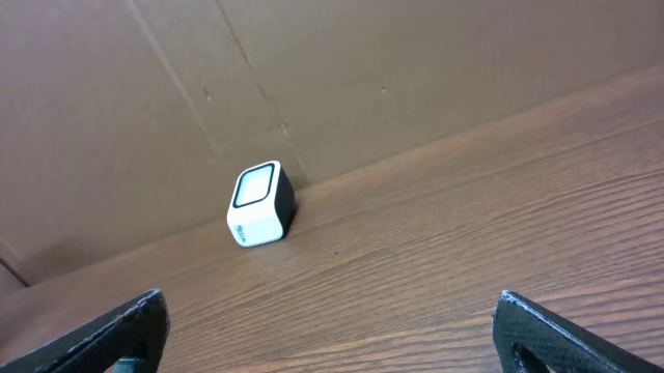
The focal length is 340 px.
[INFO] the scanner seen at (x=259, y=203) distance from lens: 51.9 cm.
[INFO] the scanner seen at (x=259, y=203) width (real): 11.5 cm.
